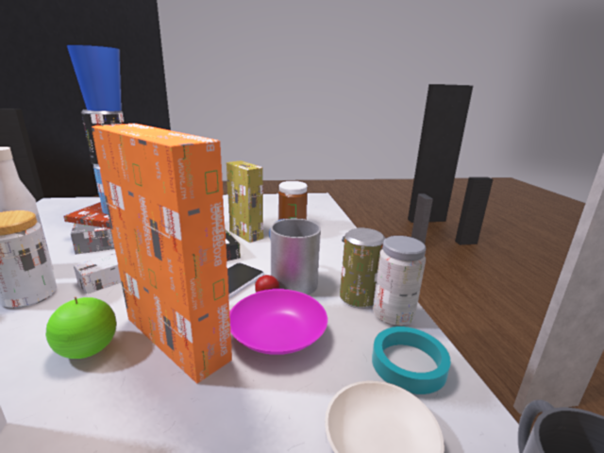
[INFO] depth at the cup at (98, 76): 659 millimetres
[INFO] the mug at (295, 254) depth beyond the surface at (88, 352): 137 millimetres
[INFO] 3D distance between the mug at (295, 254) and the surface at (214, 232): 215 millimetres
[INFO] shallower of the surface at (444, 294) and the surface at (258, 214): The surface at (258, 214)
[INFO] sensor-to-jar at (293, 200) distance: 829 millimetres
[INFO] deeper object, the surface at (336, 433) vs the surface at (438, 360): The surface at (438, 360)
